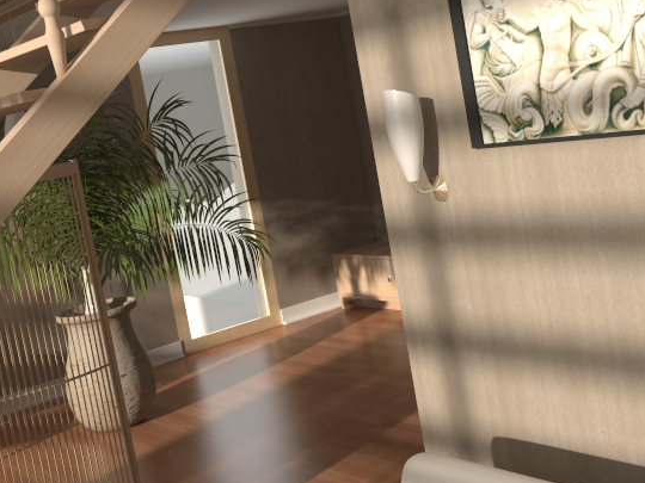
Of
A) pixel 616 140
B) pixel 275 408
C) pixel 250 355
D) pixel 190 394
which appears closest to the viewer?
pixel 616 140

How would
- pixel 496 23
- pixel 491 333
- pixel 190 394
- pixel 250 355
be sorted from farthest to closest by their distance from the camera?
pixel 250 355 → pixel 190 394 → pixel 491 333 → pixel 496 23

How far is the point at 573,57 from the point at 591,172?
29 centimetres

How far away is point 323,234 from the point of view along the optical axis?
8766 millimetres

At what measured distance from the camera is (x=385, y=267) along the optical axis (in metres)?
8.12

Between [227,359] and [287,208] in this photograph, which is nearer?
[227,359]

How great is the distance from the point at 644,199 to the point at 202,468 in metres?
3.44

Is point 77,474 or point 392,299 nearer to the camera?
point 77,474

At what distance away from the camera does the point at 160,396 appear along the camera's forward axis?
23.0 ft

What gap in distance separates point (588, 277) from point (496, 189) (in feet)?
1.24

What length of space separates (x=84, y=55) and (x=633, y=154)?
144cm

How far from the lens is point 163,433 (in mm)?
6157

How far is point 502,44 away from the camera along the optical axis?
278 cm

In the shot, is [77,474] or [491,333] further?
[77,474]

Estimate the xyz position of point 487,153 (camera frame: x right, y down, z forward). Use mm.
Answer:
(463, -247, 2933)

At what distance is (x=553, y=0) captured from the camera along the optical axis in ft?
8.52

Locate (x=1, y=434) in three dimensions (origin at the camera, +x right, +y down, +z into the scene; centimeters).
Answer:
(-198, 119, 680)

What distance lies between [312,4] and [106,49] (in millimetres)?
4906

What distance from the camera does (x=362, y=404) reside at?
5.97 metres

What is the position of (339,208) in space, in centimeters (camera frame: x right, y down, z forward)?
(15, -28, 885)

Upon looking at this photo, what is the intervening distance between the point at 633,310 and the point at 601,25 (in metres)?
0.72

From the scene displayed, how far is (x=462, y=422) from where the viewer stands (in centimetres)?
330

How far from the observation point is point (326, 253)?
346 inches
